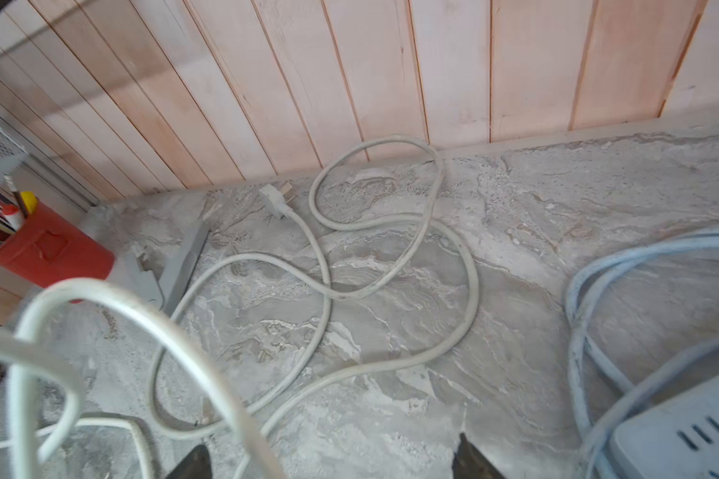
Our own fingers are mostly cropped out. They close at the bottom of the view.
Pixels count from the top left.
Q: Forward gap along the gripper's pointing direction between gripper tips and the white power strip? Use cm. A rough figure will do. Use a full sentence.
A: Along where the gripper points, the separation between its tips and the white power strip is 3 cm.
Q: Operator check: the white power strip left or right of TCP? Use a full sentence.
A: To grasp the white power strip, the jaws have to slide right.
